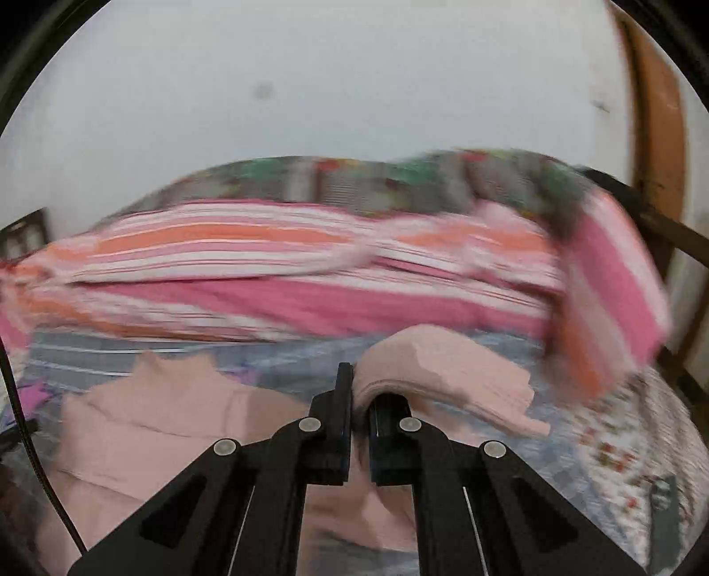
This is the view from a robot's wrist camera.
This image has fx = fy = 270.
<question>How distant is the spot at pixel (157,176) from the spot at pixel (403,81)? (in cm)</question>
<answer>Approximately 56.9 cm.</answer>
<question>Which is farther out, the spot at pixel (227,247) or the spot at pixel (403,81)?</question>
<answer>That's the spot at pixel (403,81).</answer>
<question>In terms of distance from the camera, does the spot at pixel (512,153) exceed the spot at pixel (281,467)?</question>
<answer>yes</answer>
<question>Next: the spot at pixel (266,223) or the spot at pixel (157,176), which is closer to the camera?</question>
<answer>The closer one is the spot at pixel (266,223).</answer>
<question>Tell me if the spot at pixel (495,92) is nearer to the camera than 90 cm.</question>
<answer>yes</answer>
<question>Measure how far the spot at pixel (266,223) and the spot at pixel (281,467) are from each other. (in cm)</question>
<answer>Around 35.8 cm.</answer>
